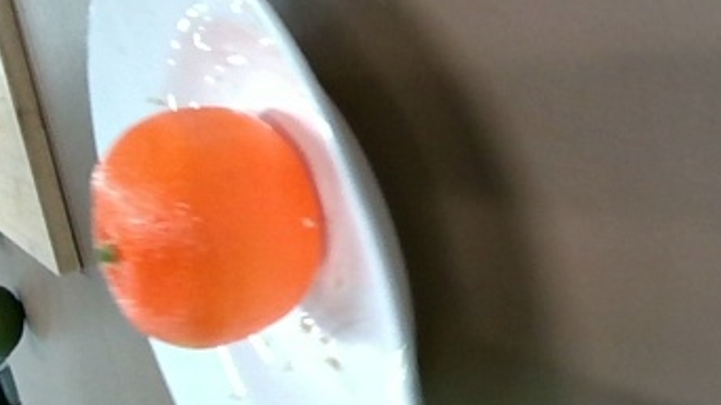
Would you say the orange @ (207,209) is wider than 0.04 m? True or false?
true
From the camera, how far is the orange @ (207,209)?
approx. 22.7 cm
